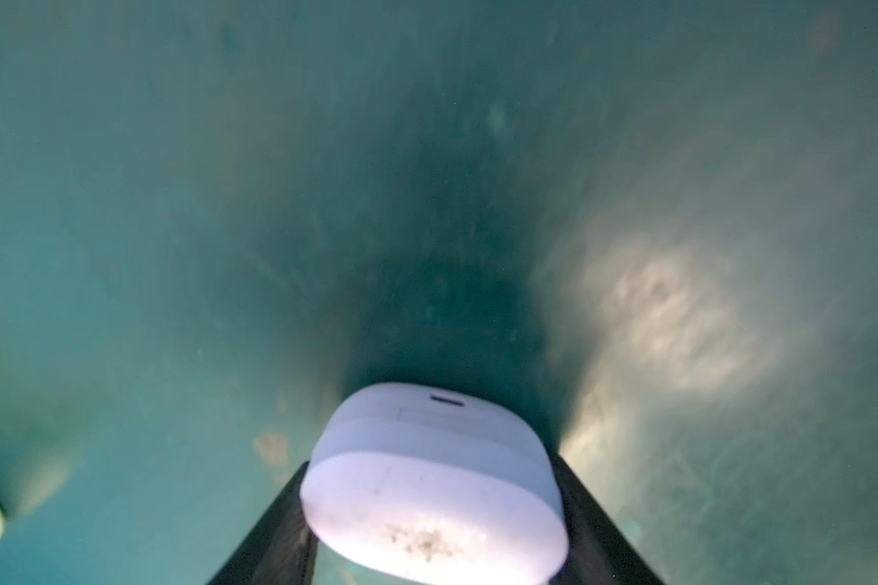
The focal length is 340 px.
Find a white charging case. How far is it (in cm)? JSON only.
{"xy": [431, 497], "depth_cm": 6.5}
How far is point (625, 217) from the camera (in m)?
0.065
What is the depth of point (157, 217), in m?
0.082
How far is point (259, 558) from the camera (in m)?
0.070
